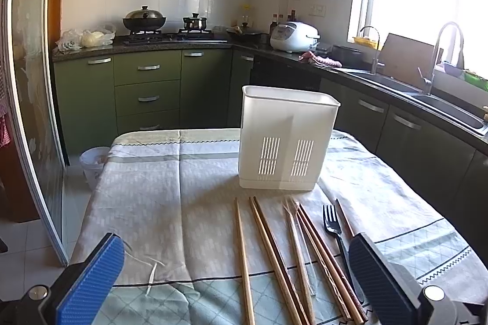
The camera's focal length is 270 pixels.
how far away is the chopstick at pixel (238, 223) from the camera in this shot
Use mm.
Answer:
The distance from the camera to the chopstick at pixel (238, 223) is 370 mm.
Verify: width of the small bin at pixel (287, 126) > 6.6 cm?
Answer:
Yes.
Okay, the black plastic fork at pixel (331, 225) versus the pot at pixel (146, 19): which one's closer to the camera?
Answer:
Of the black plastic fork at pixel (331, 225) and the pot at pixel (146, 19), nearest the camera position is the black plastic fork.
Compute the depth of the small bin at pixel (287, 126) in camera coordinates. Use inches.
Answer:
The z-distance from the camera to the small bin at pixel (287, 126) is 15.4 in.
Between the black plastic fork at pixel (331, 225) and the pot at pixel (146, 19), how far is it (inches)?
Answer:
The real-world distance between the pot at pixel (146, 19) and the black plastic fork at pixel (331, 225) is approximately 71.2 in.
